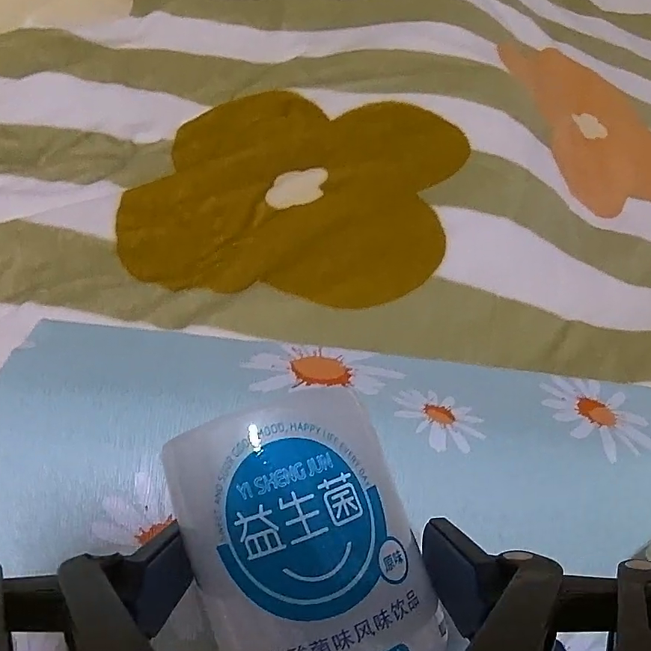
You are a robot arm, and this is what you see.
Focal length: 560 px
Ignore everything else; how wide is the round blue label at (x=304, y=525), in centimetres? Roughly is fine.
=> 4 cm
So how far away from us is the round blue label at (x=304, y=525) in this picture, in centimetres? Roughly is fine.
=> 12 cm
